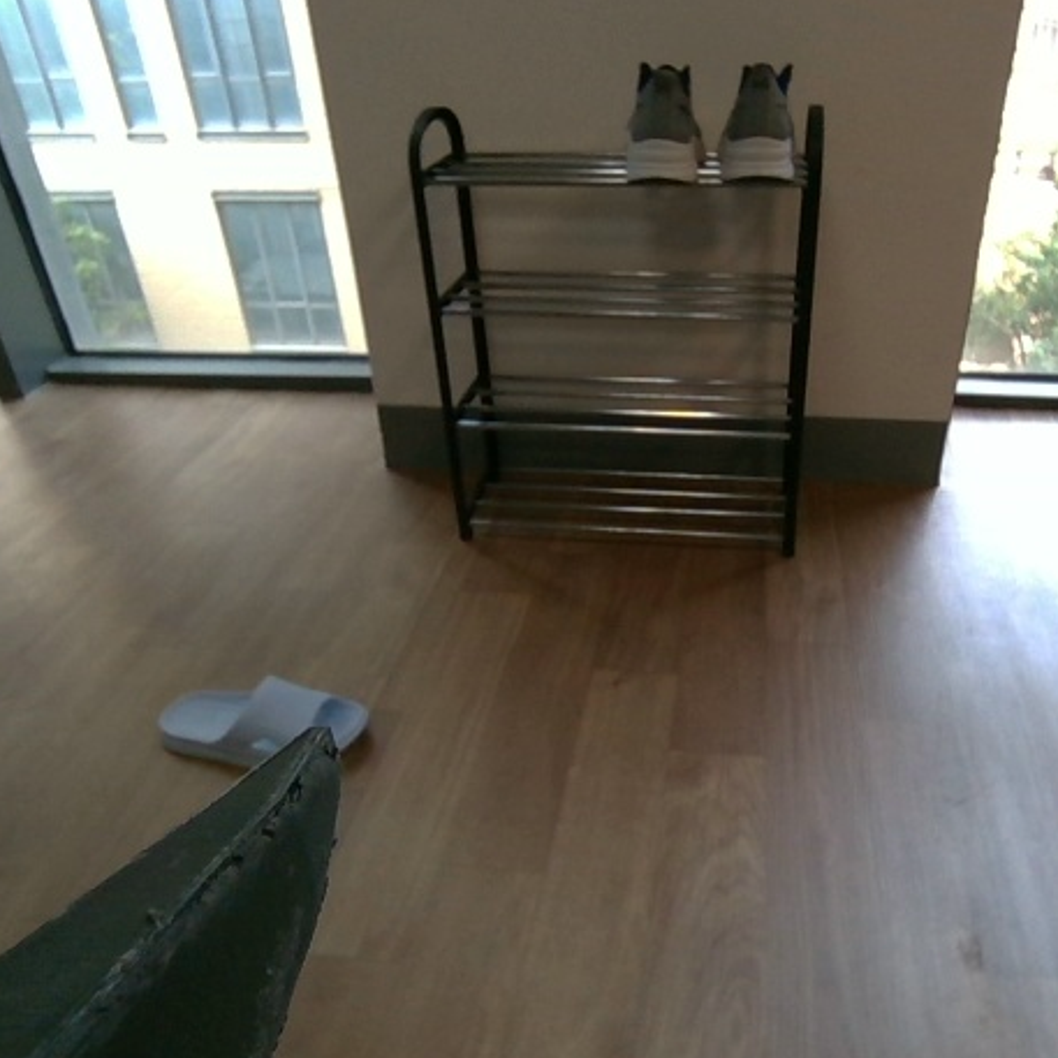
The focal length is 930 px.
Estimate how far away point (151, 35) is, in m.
1.56
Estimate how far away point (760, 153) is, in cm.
104.1
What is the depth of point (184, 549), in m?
1.24
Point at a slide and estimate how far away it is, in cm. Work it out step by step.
Location: (258, 718)
Endpoints: (163, 741), (356, 703)
Size in pixels = √((356 − 163)² + (741 − 703)²) = 197 px
Physical size ≈ 19.2 cm
Depth = focal length × physical size / size in pixels = 930 × 19.2 / 197 = 90.6 cm
